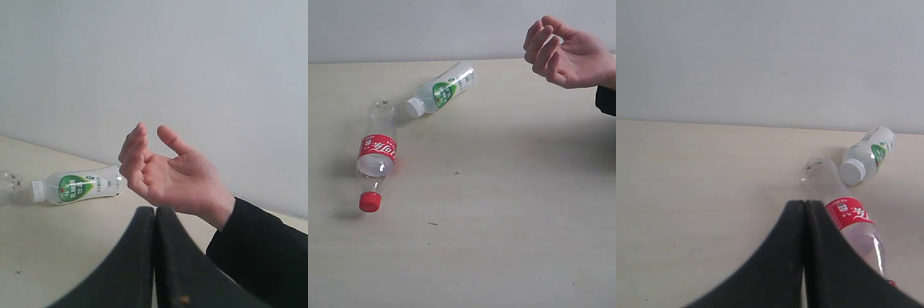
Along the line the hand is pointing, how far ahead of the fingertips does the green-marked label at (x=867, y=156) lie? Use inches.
About 15.3 in along the axis.
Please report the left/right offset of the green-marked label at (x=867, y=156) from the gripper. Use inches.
Something like 4.2 in to the right.
